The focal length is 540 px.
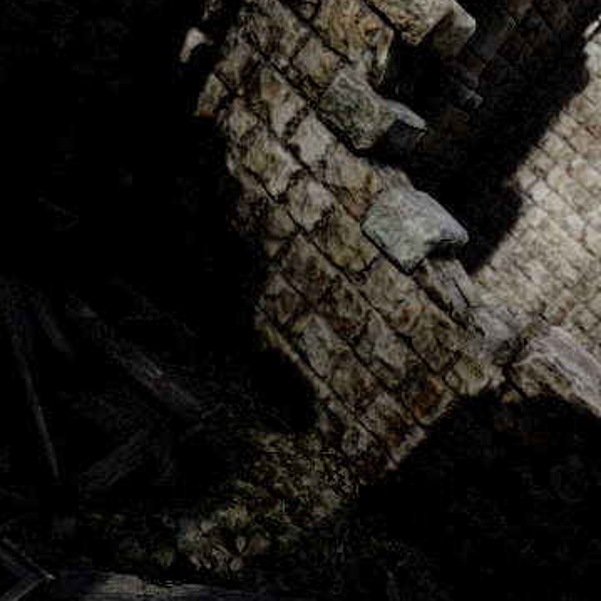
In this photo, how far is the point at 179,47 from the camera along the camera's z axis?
556 centimetres

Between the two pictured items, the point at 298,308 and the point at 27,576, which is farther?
the point at 298,308

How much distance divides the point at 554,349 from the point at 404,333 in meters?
1.32

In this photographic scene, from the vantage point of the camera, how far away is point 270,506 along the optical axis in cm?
444

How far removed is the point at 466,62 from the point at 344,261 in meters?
5.32

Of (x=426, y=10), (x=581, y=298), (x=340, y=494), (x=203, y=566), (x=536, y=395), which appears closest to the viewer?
(x=203, y=566)

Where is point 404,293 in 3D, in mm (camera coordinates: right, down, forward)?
(944, -54, 4742)

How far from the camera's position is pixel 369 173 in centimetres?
484

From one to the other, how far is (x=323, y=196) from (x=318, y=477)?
2.64 meters

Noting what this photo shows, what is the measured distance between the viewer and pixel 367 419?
5102 mm

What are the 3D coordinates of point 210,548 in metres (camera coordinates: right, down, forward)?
(-0.63, 1.79, 3.89)

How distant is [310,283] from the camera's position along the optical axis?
5326 mm

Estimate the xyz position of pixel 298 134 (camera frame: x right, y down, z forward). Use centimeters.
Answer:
(2, -155, 524)

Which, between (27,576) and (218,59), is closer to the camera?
(27,576)

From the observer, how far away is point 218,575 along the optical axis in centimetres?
371

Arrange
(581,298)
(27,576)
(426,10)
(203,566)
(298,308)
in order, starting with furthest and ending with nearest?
(581,298) > (298,308) > (426,10) > (203,566) > (27,576)

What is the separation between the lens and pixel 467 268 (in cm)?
1364

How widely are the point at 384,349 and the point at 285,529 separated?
1.78m

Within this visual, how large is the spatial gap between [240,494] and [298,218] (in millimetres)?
2596

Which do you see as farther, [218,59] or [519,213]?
[519,213]

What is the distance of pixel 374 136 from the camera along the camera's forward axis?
15.5 ft

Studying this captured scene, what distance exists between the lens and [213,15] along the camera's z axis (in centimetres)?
543

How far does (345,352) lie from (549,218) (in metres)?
9.39
